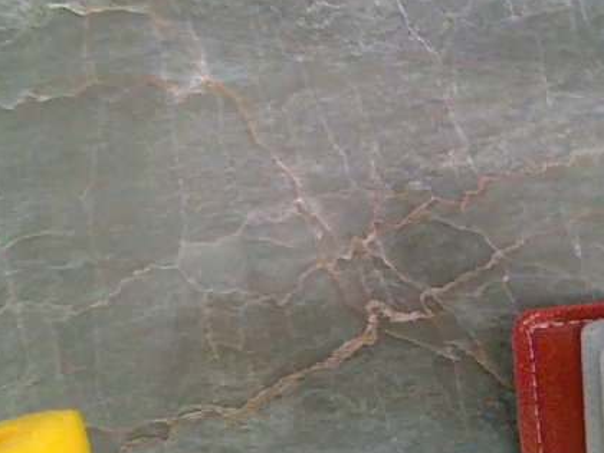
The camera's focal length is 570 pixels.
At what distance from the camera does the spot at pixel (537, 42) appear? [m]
0.117 m
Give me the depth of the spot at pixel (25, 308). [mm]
139 mm
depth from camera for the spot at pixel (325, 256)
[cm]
12.6 cm
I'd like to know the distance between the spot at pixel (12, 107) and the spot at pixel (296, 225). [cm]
7.4 cm
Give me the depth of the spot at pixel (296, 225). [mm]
127 mm
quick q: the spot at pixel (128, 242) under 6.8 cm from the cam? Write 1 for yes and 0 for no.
0
